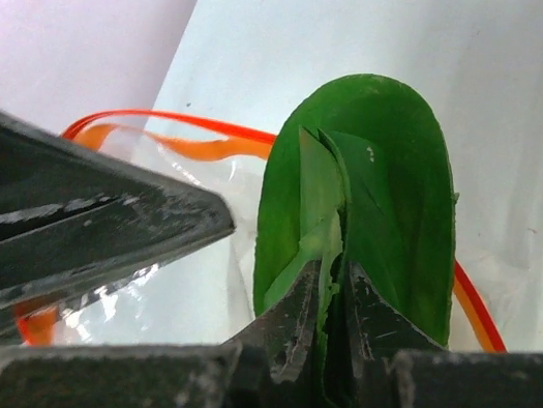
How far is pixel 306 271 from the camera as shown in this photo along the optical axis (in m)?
0.13

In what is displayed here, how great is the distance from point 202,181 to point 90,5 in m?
0.33

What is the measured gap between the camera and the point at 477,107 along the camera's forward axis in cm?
34.7

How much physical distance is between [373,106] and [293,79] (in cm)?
38.0

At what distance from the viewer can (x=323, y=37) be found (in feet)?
1.67

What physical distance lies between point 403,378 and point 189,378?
0.054 feet

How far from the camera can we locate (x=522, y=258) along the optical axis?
0.920ft

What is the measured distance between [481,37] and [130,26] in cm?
53.6

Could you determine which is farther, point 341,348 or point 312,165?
point 312,165

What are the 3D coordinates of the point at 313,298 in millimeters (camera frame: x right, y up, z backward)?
(10, -23, -106)

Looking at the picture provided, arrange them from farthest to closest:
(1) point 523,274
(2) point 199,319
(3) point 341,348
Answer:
(2) point 199,319 > (1) point 523,274 > (3) point 341,348

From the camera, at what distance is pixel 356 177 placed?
5.34 inches

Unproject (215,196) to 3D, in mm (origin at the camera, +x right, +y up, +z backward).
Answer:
(-18, 2, -155)

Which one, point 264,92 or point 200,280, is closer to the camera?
point 200,280

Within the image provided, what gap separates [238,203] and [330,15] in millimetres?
241

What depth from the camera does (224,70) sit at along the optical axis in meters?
0.61

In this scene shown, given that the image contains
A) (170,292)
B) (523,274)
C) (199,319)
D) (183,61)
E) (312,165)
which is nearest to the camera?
(312,165)

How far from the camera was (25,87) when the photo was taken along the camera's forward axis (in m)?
0.62

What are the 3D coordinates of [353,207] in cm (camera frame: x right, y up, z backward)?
(2.3, -0.1, -12.5)

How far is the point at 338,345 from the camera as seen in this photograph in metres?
0.09

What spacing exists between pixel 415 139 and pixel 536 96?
238 mm

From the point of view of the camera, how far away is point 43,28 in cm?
63.4

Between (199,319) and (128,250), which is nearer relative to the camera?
(128,250)
